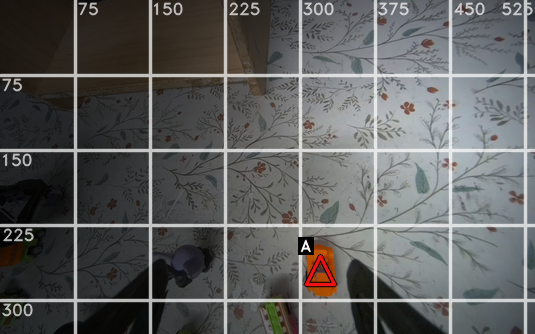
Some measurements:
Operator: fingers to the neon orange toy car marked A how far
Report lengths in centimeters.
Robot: 12.2
